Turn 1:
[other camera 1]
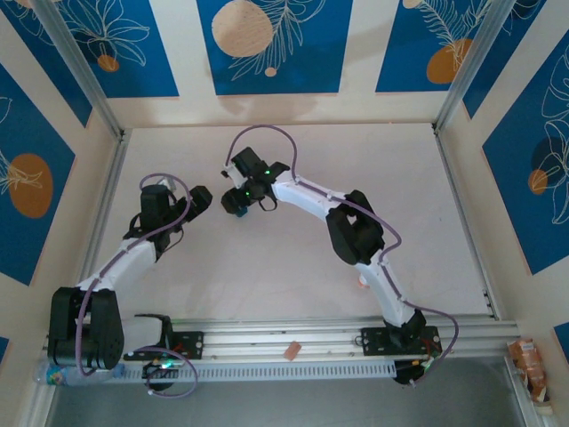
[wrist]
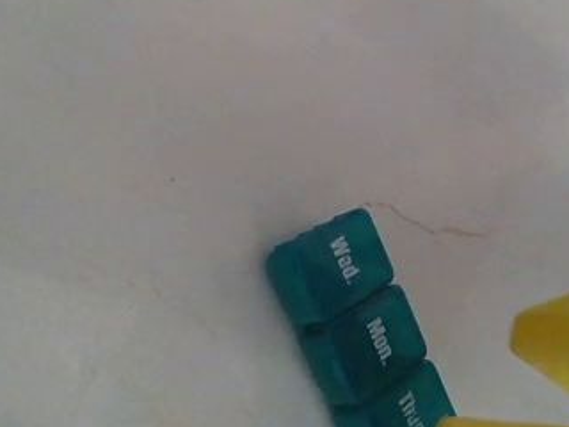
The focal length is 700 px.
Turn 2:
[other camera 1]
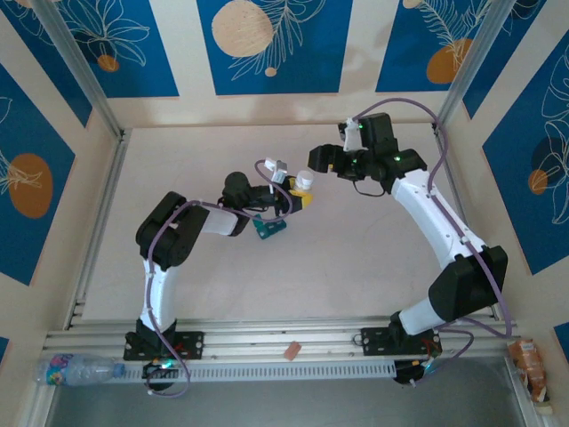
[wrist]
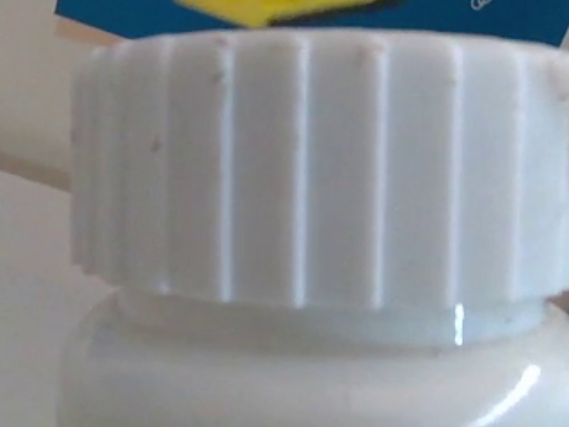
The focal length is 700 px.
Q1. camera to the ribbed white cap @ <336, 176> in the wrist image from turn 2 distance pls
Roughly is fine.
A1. 2 inches.

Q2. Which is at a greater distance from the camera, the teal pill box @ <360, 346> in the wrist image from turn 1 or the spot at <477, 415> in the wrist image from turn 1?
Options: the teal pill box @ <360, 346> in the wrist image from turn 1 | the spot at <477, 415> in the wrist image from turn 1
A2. the spot at <477, 415> in the wrist image from turn 1

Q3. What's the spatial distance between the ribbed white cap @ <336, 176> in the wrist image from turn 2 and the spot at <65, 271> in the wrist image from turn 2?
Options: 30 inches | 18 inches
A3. 18 inches

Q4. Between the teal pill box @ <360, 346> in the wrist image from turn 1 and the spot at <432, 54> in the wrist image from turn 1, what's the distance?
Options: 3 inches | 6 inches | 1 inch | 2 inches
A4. 6 inches

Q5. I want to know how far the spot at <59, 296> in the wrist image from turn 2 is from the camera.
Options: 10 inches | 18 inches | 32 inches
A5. 18 inches

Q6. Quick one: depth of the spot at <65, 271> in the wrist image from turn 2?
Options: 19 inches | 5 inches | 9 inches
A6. 19 inches

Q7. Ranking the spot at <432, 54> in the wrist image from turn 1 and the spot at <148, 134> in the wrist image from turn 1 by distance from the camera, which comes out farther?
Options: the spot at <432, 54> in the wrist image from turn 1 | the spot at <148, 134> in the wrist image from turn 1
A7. the spot at <432, 54> in the wrist image from turn 1

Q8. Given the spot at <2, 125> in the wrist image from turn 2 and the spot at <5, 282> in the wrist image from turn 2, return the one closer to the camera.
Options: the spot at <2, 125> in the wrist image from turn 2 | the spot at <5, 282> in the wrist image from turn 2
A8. the spot at <5, 282> in the wrist image from turn 2

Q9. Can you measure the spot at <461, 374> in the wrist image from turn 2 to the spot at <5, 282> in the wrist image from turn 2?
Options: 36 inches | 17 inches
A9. 17 inches

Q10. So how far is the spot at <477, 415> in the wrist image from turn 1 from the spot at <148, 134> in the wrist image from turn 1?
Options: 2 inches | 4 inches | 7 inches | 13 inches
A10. 7 inches

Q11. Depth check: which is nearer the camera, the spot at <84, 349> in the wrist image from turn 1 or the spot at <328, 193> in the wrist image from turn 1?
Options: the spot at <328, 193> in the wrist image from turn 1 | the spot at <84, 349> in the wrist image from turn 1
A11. the spot at <84, 349> in the wrist image from turn 1

